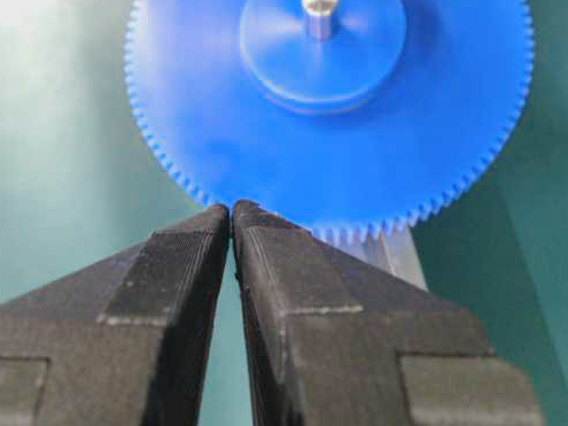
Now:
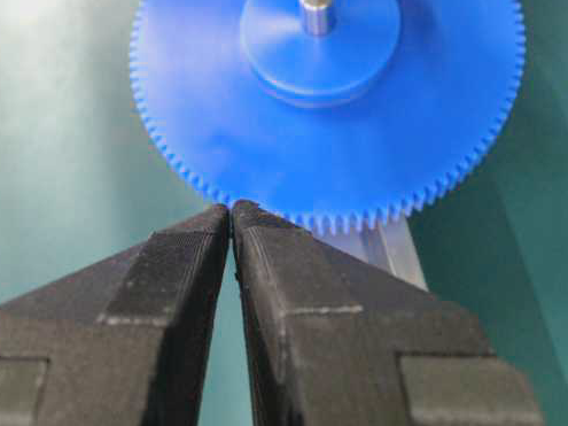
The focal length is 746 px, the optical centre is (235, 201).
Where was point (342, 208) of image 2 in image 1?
[344, 220]
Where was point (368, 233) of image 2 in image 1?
[371, 243]
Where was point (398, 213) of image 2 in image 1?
[403, 223]
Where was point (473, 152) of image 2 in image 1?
[480, 162]
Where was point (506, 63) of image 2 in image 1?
[514, 69]
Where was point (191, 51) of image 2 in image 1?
[188, 53]
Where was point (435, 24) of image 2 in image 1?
[441, 29]
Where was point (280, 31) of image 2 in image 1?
[281, 35]
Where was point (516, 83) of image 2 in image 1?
[524, 90]
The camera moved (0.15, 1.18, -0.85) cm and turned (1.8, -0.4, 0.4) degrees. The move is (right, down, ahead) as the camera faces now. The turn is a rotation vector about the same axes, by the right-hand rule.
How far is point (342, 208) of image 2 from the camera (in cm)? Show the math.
Same point in image 1: (344, 220)
Lens distortion: small
Corrected for the turn = (344, 220) rotated by (-1.8, 0.4, -0.4) degrees = (350, 243)
Disparity in y = 243 - 208 = 35 px
Pixels from centre = 243 - 201 = 42 px
Depth = (focal length * move down - pixels from centre * move ahead) / disparity = (746 * 1.18 - 42 * (-0.85)) / 35 = (880.28 - (-35.7)) / 35 = 915.98 / 35 = 26.2 cm
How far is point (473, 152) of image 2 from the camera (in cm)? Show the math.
Same point in image 1: (480, 162)
Lens distortion: small
Corrected for the turn = (480, 162) rotated by (-1.8, 0.4, -0.4) degrees = (485, 184)
Disparity in y = 184 - 152 = 32 px
Pixels from centre = 184 - 201 = -17 px
Depth = (focal length * move down - pixels from centre * move ahead) / disparity = (746 * 1.18 - (-17) * (-0.85)) / 32 = (880.28 - 14.45) / 32 = 865.83 / 32 = 27.1 cm
